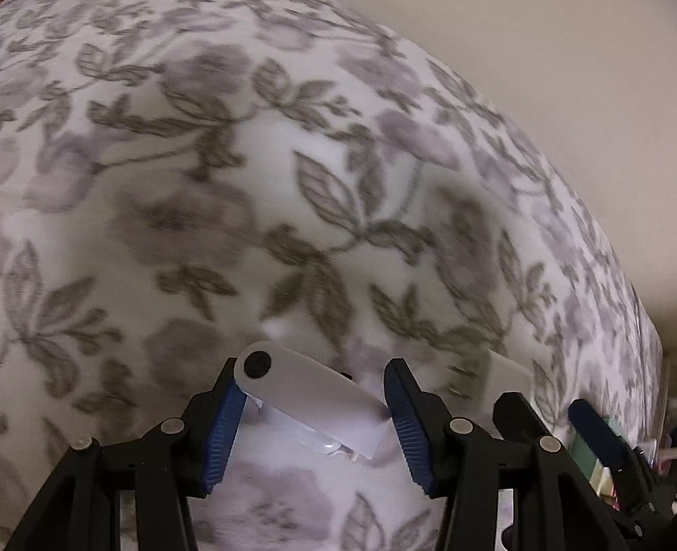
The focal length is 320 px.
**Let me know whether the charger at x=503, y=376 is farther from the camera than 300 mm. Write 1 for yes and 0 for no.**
0

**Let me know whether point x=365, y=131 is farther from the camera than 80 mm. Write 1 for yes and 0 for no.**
1

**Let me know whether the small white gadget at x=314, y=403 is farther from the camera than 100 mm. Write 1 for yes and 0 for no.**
0

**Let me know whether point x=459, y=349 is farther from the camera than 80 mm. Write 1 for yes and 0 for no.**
1

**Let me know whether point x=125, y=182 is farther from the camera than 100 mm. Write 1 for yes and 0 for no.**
1

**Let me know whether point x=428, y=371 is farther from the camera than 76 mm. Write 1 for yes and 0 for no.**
1

